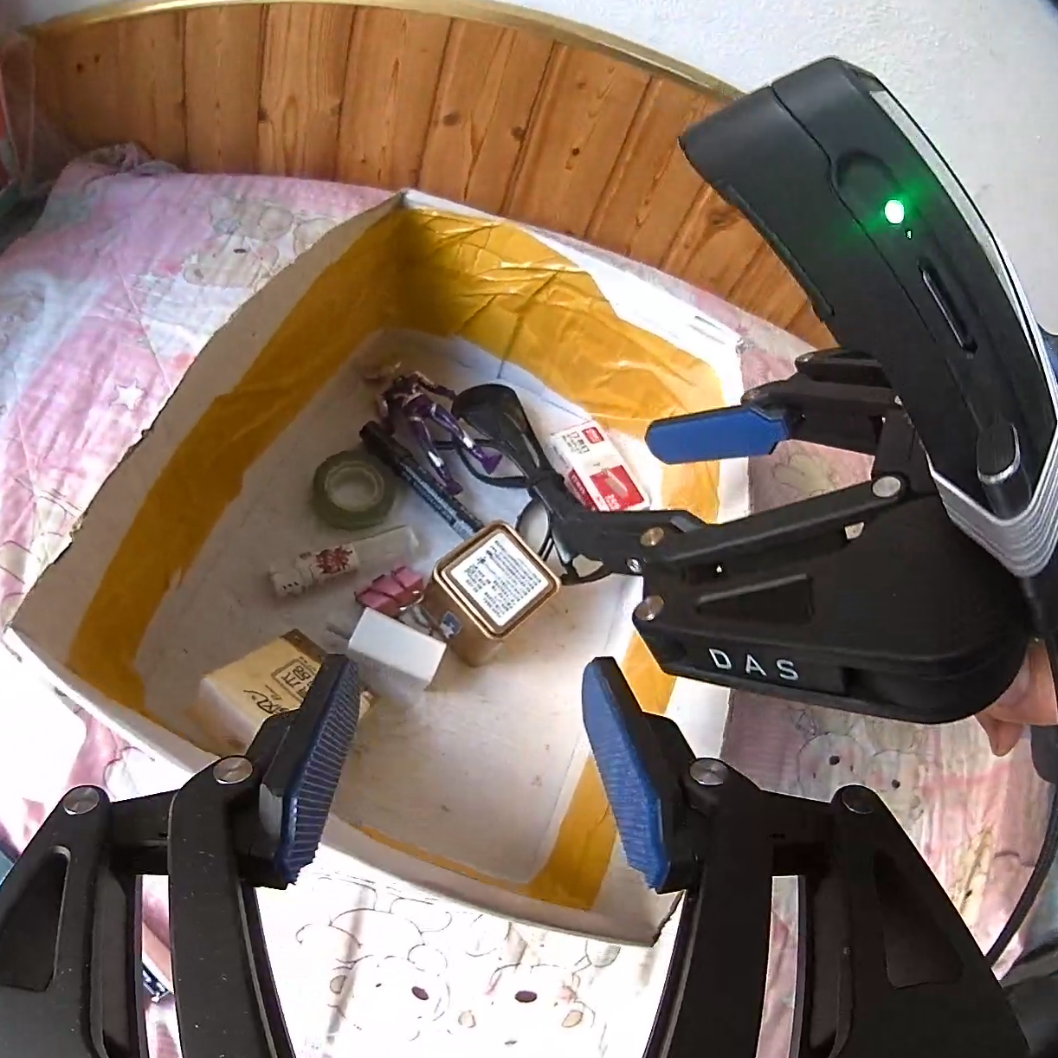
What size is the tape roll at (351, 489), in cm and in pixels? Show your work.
True span ≈ 4.7 cm
Edges: (312, 489), (396, 489)
Span in pixels = 396 - 312 = 84 px
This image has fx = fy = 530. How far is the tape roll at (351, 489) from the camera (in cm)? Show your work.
Distance = focal length · true span / span in pixels = 530 · 4.7 / 84 = 29.7 cm
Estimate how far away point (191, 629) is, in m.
0.23
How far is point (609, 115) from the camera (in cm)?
36.8
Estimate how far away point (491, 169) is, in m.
0.45
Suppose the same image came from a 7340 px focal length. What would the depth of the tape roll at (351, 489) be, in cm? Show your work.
Distance = focal length · true span / span in pixels = 7340 · 4.7 / 84 = 410.7 cm
